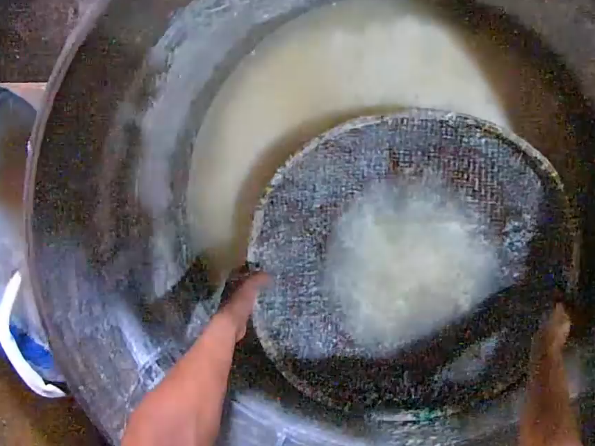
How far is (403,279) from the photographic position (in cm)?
73.7

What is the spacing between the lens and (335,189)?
0.699 metres

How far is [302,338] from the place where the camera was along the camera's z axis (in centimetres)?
76.3

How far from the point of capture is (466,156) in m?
0.628

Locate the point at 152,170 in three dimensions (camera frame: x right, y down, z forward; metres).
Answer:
(-0.219, -0.074, 0.617)

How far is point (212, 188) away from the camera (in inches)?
31.54

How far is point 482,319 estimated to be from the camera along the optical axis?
682 mm

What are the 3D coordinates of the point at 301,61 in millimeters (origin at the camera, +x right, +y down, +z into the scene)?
(4, -269, 684)

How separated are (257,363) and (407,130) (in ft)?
1.505

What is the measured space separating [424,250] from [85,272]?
0.529m

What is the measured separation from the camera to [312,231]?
72.5cm

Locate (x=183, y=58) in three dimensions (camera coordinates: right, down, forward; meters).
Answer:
(-0.152, -0.208, 0.515)

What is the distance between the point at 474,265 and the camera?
697mm

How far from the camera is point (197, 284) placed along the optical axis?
2.526 feet
